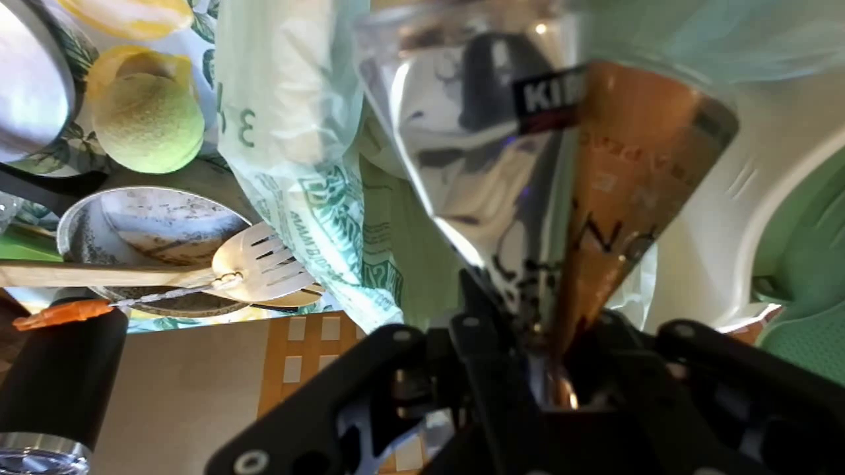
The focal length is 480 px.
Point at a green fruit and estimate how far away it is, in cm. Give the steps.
Pixel: (148, 114)
Edge pixels: (120, 163), (177, 85)
Apparent span = √((177 - 120)² + (163 - 85)²) = 97 px
True span ≈ 6.5 cm
Depth = focal length × true span / apparent span = 480 × 6.5 / 97 = 32.2 cm
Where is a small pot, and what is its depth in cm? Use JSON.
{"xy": [142, 220], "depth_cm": 44.0}
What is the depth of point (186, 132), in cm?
32.8
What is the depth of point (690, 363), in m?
0.114
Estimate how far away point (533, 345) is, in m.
0.129
